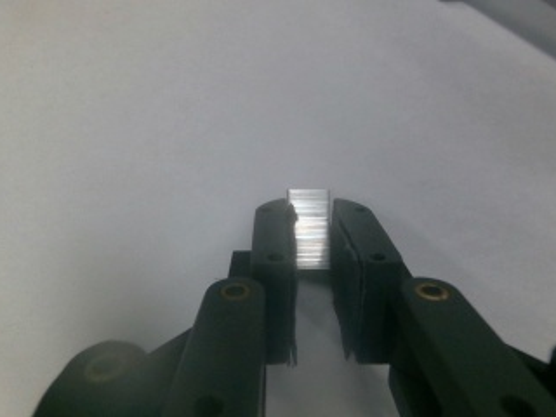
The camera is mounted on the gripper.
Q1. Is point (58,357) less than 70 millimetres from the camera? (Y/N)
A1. N.

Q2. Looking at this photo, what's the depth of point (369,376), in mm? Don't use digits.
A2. One hundred two millimetres.

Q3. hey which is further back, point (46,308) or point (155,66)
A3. Point (155,66).

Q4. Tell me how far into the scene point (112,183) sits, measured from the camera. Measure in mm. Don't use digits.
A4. One hundred twenty-six millimetres.

